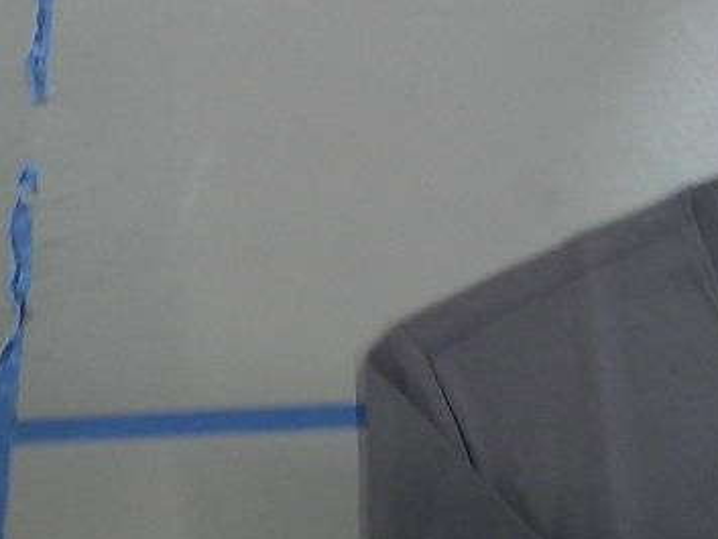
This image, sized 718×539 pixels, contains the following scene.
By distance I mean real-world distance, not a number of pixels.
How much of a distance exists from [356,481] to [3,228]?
0.608 feet

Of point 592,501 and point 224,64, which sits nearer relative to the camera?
point 592,501

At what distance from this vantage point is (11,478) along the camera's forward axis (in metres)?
0.374

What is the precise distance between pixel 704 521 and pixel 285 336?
7.06 inches

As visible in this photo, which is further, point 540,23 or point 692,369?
point 540,23

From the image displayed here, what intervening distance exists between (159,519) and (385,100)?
20.0cm

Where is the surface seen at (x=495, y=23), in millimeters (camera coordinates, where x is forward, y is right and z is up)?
(432, 62, 112)

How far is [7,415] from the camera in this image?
1.257 feet

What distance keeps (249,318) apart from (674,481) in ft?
0.594

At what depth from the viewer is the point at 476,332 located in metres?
0.382

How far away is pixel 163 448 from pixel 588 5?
27.0 centimetres

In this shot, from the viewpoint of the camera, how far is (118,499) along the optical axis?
1.209 ft

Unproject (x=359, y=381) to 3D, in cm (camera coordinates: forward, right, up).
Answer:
(37.9, 0.0, -4.5)

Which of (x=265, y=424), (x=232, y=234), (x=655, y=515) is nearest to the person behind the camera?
(x=655, y=515)

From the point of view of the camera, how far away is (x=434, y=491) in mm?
359

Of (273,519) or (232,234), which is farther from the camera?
(232,234)

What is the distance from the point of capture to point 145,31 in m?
0.442

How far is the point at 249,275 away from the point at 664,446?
18.1 cm

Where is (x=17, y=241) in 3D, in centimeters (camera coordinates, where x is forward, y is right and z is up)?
(41.0, -14.3, 1.2)

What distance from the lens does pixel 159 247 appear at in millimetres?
405

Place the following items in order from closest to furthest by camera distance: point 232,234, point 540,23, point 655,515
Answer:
point 655,515, point 232,234, point 540,23

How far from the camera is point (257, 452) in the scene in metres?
0.371

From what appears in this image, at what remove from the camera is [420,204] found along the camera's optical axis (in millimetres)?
403
